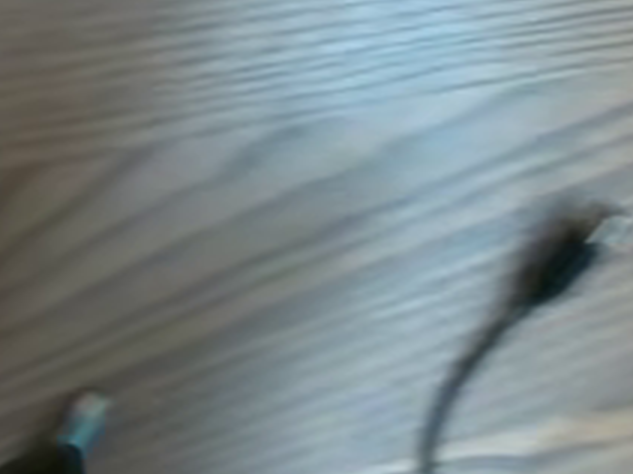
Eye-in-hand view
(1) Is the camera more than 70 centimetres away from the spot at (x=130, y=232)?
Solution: No
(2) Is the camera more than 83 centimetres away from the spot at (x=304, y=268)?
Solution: No
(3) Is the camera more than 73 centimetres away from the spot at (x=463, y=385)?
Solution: No
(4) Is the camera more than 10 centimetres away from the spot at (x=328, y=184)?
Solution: Yes
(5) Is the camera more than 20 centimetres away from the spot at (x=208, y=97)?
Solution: Yes
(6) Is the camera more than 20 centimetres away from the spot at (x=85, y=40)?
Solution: Yes
